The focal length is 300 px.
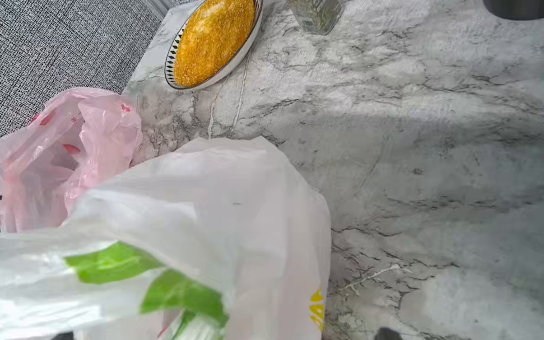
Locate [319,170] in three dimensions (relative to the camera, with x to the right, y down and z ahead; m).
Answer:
(0.047, 0.000, 0.339)

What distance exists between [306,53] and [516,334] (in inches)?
13.61

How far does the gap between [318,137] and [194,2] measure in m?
0.53

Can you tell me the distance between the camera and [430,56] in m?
0.34

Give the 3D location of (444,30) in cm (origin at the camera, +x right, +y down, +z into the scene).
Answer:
(17.0, -13.2, 34.2)

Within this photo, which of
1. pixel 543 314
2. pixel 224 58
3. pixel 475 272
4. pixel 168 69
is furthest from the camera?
pixel 168 69

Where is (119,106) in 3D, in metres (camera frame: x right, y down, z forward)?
(-0.264, -0.103, 0.490)

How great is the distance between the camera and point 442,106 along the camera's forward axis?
0.31 metres

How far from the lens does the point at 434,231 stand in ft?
0.86

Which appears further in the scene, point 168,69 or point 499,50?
point 168,69

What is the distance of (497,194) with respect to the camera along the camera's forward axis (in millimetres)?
255

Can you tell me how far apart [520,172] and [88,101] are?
1.809 feet

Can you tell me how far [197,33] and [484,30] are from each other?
1.125ft

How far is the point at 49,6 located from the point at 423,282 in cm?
81.9

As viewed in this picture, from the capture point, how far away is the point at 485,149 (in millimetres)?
273

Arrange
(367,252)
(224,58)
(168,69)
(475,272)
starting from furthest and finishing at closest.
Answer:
(168,69) > (224,58) > (367,252) > (475,272)

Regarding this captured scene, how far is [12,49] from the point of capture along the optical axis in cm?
57.0

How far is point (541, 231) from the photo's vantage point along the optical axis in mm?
233

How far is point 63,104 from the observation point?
1.713 feet

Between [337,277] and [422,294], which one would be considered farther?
[337,277]

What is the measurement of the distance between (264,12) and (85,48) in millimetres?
459

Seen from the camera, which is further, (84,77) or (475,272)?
(84,77)

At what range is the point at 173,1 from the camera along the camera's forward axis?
771 millimetres
